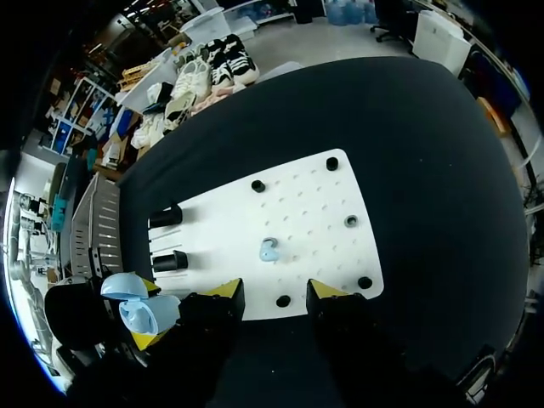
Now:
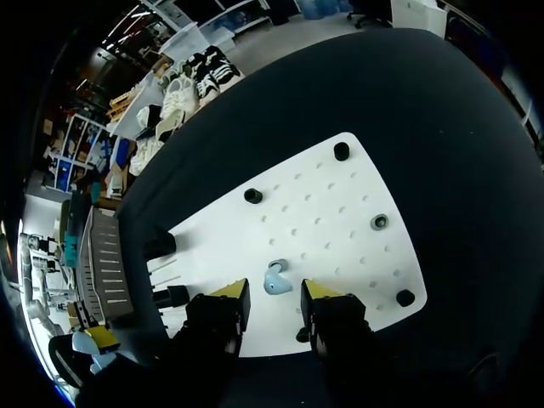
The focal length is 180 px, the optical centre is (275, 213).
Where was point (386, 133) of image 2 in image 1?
[371, 155]
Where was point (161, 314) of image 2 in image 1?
[155, 279]
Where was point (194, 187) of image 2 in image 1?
[205, 170]
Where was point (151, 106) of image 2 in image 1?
[164, 84]
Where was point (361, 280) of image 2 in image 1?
[332, 262]
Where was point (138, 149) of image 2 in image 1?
[144, 123]
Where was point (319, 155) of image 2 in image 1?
[314, 163]
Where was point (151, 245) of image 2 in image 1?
[162, 214]
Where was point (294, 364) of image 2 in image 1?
[270, 330]
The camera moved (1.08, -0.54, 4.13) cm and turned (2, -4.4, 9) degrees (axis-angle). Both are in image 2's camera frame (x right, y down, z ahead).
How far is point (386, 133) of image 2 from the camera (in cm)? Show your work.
Match in image 1: (371, 155)
Lens distortion: too large to triangulate
Depth by eye ~ 12.7 cm
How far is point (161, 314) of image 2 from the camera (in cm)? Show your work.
Match in image 1: (155, 279)
Lens distortion: too large to triangulate
Depth by eye ~ 18.8 cm
